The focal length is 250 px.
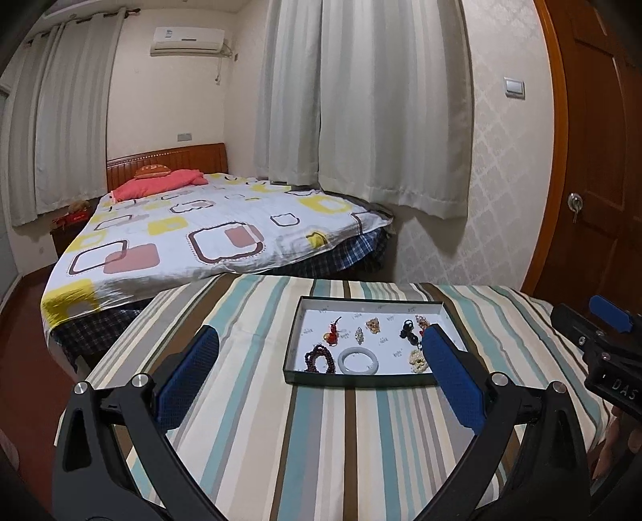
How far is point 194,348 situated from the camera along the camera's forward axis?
3.46 inches

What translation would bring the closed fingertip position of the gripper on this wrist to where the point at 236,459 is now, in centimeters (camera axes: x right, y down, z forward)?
(-10.8, 22.5, 9.5)

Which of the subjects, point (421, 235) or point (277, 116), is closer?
point (421, 235)

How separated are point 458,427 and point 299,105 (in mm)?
1596

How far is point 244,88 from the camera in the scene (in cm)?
199.2

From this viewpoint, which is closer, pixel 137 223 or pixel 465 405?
pixel 465 405

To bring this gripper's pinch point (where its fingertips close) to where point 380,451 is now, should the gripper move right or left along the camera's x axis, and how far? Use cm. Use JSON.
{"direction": "right", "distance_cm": 7.9}

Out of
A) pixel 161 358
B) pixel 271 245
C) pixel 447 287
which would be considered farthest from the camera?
pixel 271 245

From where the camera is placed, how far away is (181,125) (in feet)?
6.893

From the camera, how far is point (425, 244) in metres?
1.120

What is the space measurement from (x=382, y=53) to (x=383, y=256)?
1057mm

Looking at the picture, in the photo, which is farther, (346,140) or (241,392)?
(346,140)

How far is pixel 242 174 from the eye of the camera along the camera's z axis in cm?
243.9

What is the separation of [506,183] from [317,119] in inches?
43.40

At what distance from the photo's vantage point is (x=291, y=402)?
1.068 ft

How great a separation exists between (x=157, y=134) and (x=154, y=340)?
2.542m

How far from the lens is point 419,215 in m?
1.097

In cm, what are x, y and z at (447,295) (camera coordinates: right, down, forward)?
(34.1, 10.1, 60.2)

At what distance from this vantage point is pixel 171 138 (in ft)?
6.816

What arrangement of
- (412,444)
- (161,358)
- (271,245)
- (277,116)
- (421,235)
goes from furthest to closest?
(277,116) > (421,235) > (271,245) > (161,358) > (412,444)

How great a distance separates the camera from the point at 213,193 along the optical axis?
1.516 meters

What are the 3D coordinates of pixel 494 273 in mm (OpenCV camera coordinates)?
(755, 64, 883)

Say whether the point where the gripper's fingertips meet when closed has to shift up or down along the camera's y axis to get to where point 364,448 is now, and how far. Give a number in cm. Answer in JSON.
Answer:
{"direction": "down", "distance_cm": 22.0}

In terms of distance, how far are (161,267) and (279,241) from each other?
0.433 meters

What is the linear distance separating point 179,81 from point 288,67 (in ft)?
5.142

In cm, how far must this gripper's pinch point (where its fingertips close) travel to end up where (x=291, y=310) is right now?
42.0

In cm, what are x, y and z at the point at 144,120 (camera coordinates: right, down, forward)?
(-183.3, -143.3, 176.4)
